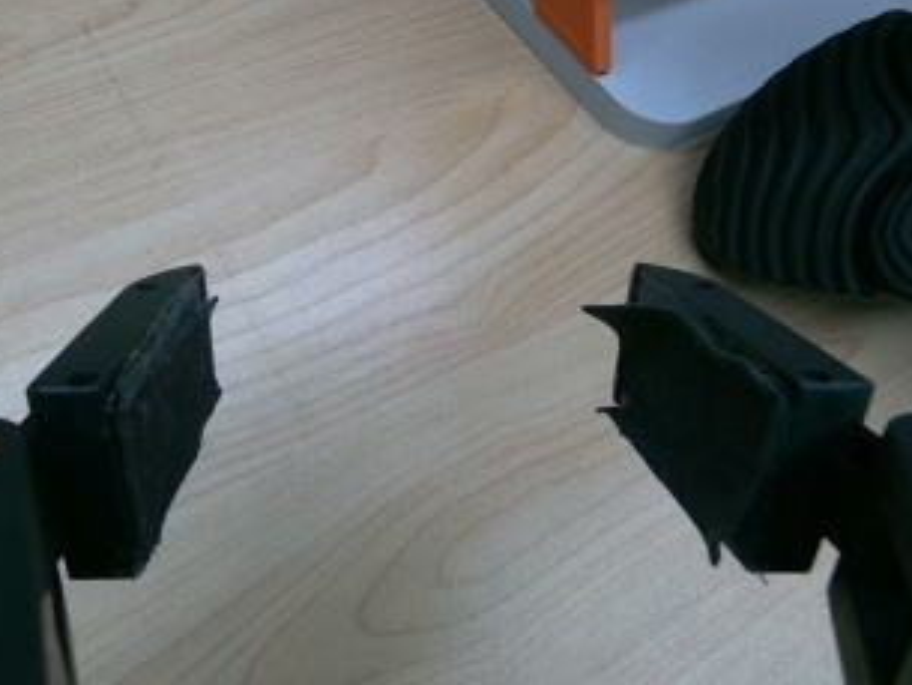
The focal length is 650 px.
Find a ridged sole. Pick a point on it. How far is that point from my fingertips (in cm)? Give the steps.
Where the fingertips would meet: pixel (402, 298), depth: about 10.8 cm
Ridged sole: pixel (850, 186), depth: about 17.1 cm
Forward = object depth - fingertip depth = 17.1 - 10.8 = 6.3 cm
Right of the fingertips: about 12.2 cm
Down from the fingertips: about -3.2 cm
Straight-line distance = sqrt(forward^2 + right^2 + down^2) = sqrt(6.3^2 + 12.2^2 + (-3.2)^2) = 14.1 cm
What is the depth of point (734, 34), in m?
0.251
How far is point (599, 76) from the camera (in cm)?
22.9
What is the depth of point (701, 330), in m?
0.088
